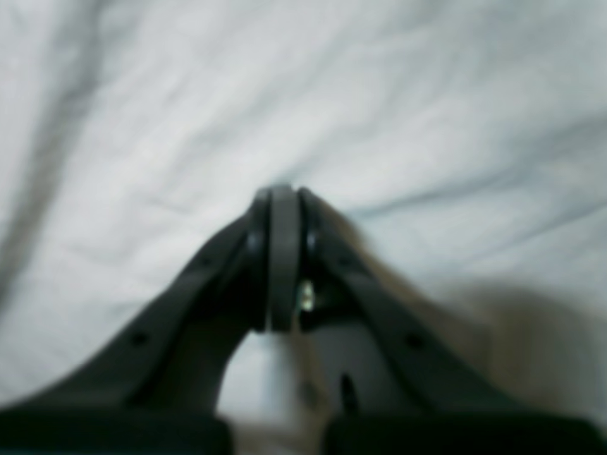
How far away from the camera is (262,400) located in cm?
14.1

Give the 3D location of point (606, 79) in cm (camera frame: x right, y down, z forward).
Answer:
(8.2, -4.0, 9.9)

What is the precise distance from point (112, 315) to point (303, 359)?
0.259 feet

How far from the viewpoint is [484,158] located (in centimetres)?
10.9

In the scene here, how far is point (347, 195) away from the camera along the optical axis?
119 mm

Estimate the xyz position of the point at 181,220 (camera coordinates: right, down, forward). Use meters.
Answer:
(-0.043, -0.003, 0.117)

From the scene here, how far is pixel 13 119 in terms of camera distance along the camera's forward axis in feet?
0.38

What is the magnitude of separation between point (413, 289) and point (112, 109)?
0.12 meters

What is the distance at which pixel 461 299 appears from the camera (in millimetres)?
124

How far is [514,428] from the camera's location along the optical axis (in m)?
0.04

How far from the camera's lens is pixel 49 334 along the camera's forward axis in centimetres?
14.0

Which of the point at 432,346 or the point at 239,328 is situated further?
the point at 239,328

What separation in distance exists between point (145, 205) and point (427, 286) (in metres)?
0.10

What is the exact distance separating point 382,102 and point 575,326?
0.10 meters

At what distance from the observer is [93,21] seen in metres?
0.10

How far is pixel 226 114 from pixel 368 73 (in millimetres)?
46

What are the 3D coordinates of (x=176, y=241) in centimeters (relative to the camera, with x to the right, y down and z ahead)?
(-4.8, 0.5, 12.5)

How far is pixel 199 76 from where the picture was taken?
0.356ft

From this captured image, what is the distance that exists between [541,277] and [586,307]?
16 mm

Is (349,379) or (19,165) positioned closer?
(349,379)

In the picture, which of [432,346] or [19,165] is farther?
[19,165]
